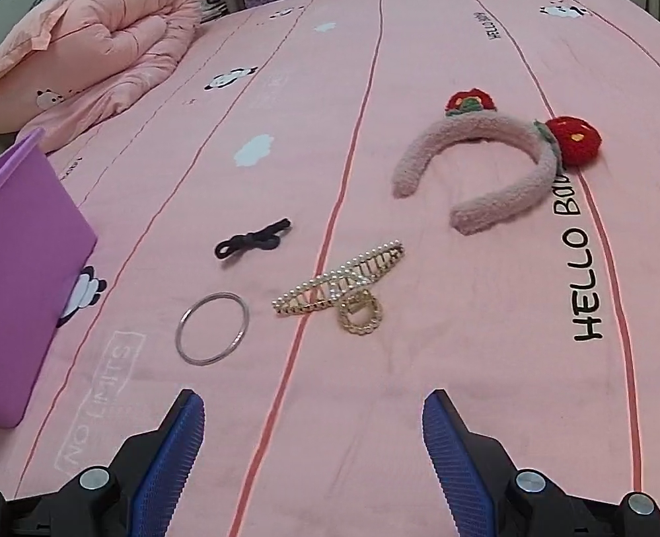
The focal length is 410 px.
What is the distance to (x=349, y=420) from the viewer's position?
0.254 meters

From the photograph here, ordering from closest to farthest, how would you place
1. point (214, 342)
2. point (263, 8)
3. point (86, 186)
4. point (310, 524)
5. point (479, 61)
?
point (310, 524) < point (214, 342) < point (479, 61) < point (86, 186) < point (263, 8)

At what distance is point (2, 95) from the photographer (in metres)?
0.881

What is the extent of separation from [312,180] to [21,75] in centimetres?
108.0

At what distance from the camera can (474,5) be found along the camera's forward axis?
0.779 meters

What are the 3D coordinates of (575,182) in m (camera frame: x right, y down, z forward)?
(0.234, -0.086, 0.331)

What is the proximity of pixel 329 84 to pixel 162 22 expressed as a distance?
89.0 cm

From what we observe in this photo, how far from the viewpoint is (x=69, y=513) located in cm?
5.6

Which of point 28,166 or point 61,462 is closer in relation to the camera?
point 61,462

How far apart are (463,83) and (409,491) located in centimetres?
51.4

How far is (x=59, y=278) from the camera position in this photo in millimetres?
433

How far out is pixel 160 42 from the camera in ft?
3.573

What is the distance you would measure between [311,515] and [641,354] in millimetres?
247

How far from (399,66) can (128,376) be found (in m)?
0.593

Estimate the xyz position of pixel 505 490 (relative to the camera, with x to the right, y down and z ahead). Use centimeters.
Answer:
(3.8, 4.6, 7.1)

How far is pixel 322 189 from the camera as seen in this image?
16.87 inches

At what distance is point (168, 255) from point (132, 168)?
32.6cm

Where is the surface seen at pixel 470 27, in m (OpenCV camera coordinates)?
(0.280, -0.484, 0.673)

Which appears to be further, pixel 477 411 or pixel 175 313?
pixel 175 313

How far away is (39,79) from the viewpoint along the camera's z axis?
2.819 feet

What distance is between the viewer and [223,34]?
1.220m

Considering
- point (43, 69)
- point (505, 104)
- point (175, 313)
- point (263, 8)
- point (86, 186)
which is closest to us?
point (175, 313)

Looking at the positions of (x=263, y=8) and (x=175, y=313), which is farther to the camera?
(x=263, y=8)
